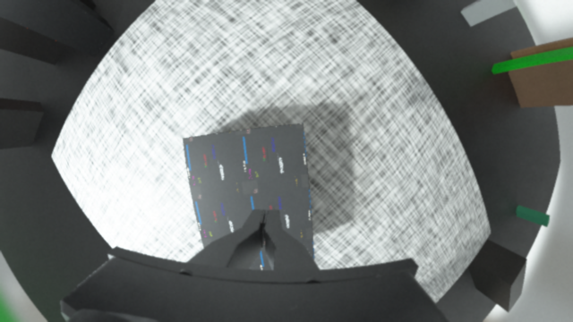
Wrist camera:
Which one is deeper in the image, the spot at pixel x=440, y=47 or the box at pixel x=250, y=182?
The spot at pixel x=440, y=47 is farther.
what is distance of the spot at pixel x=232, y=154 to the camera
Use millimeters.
Approximately 227 millimeters.
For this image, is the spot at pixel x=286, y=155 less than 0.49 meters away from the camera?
Yes.
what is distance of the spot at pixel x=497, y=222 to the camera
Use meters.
Estimated at 1.224 meters.
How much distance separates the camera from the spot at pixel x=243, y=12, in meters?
Depth: 0.284 meters.
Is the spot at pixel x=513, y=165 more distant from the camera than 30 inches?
Yes.
